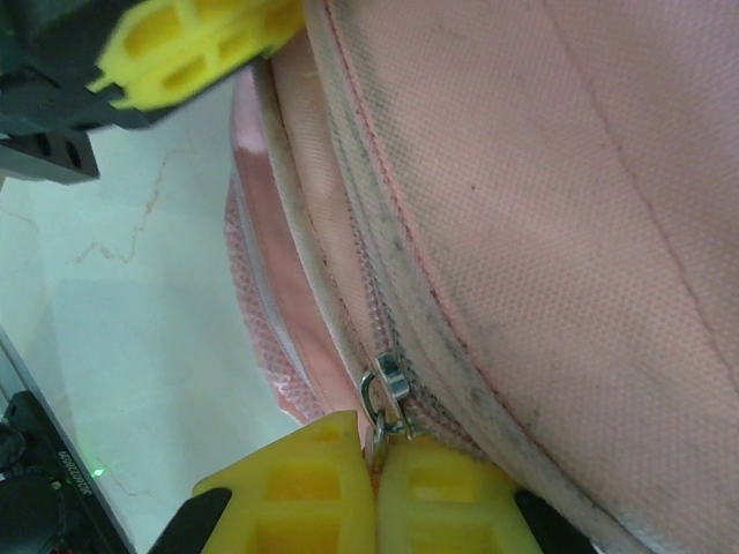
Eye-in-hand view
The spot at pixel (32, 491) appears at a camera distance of 32.4 cm.
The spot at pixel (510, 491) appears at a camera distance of 6.3 cm.
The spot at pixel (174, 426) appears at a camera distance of 29.8 cm.
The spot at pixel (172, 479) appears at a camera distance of 29.7 cm.
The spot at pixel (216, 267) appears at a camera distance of 28.4 cm.
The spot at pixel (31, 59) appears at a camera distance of 5.9 cm.
